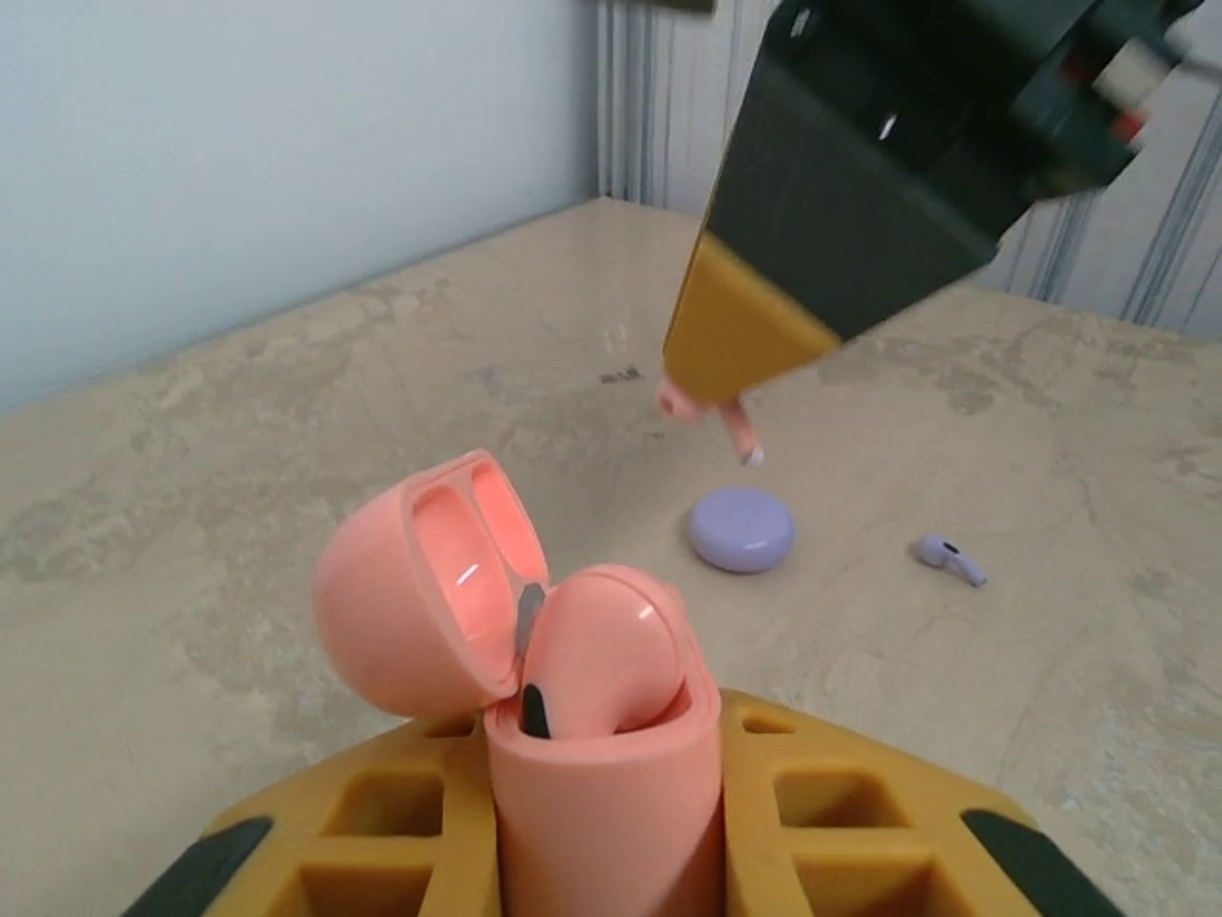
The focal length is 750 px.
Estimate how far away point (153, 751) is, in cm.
27.1
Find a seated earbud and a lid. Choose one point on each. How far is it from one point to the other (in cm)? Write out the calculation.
Seated earbud: pixel (608, 644), depth ≈ 6.5 cm
Lid: pixel (422, 581), depth ≈ 5.9 cm
Gap across the image ≈ 1.6 cm
Depth gap = 6.5 - 5.9 = 0.6 cm
Total distance = √(gap across the image² + depth gap²) = √(1.6² + 0.6²) = 1.7 cm
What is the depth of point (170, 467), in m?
0.415
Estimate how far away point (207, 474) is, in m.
0.410
